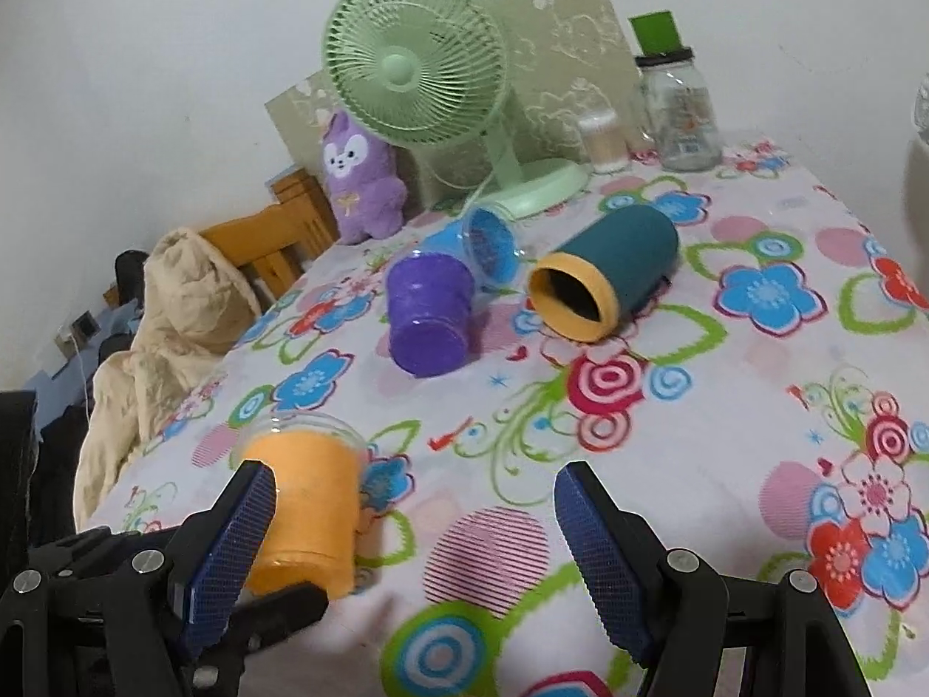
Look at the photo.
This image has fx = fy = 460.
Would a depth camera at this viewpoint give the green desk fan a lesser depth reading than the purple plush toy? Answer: yes
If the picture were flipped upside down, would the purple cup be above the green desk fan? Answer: yes
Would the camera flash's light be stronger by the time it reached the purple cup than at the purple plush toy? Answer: yes
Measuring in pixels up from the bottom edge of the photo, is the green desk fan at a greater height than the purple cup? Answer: yes
